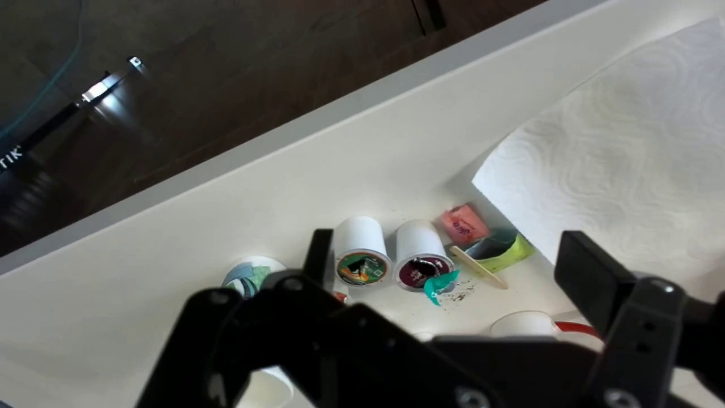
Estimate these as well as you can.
How must the pink packet near (x=464, y=223) translate in the camera frame (left/right, up/down, forward/back) to arrive where the teal scrap near (x=441, y=286) is? Report lengths in centimetres.
=> Left by 2.2 centimeters, then down by 5.1 centimeters, then back by 1.2 centimeters
Is a finger opening of 1.5 centimeters too small for the pink packet?
=> Yep
